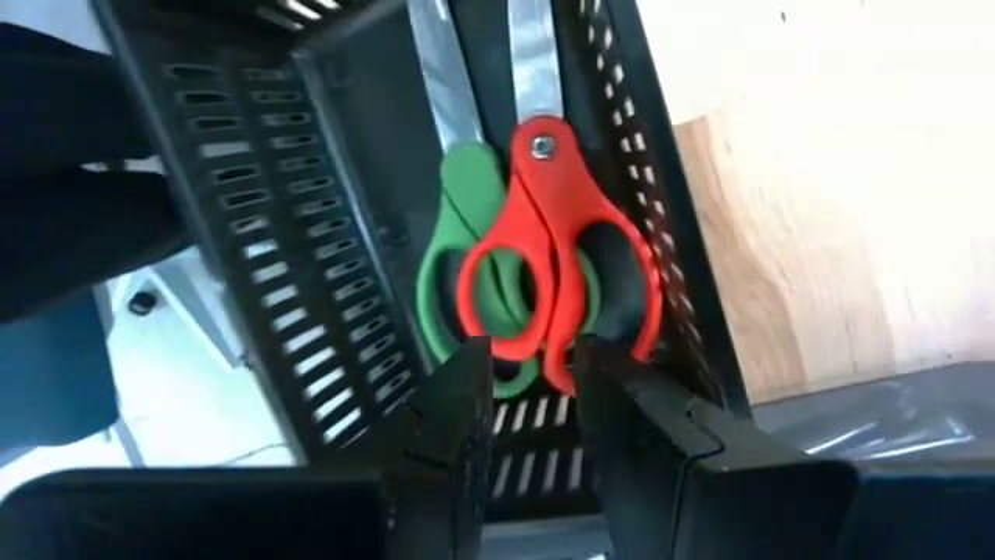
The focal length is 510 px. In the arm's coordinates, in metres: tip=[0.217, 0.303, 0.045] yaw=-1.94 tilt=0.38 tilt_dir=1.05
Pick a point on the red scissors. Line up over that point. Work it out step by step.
Red scissors: pixel (607, 311)
Spot straight below the gripper: (577, 312)
Error right in the image ≈ 0.006 m
Error up in the image ≈ -0.003 m
Image right, in the arm's axes = (cos(yaw), sin(yaw)) = (cos(-1.94), sin(-1.94)) = (-0.361, -0.933)
Image up, in the arm's axes = (-sin(yaw), cos(yaw)) = (0.933, -0.361)
Move = error right · image right + error up · image up = 0.006 · (-0.361, -0.933) + (-0.003) · (0.933, -0.361) = (-0.005, -0.005) m
Goal = tip + move = (0.217, 0.303) + (-0.005, -0.005) = (0.212, 0.298) m
Length of the move = √((-0.005)² + (-0.005)²) = 0.007 m
Already lined up (within 0.02 m)? 0.007 < 0.02, so yes
